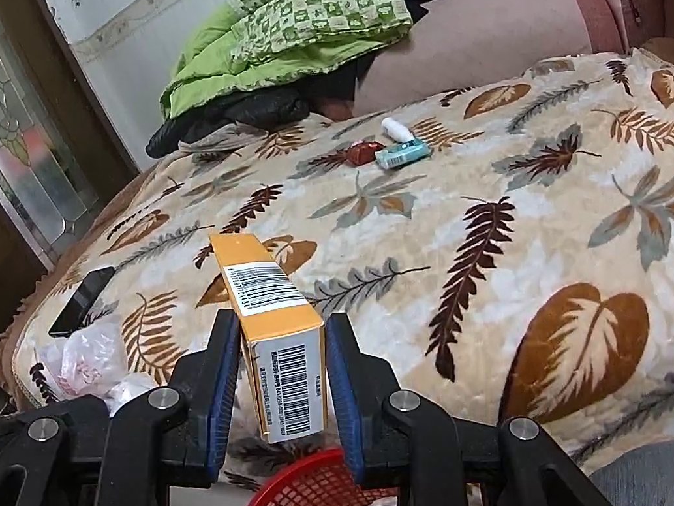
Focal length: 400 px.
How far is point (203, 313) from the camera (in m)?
0.472
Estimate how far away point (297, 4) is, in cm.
88.8
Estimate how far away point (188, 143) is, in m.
1.014
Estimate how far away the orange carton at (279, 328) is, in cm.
11.9
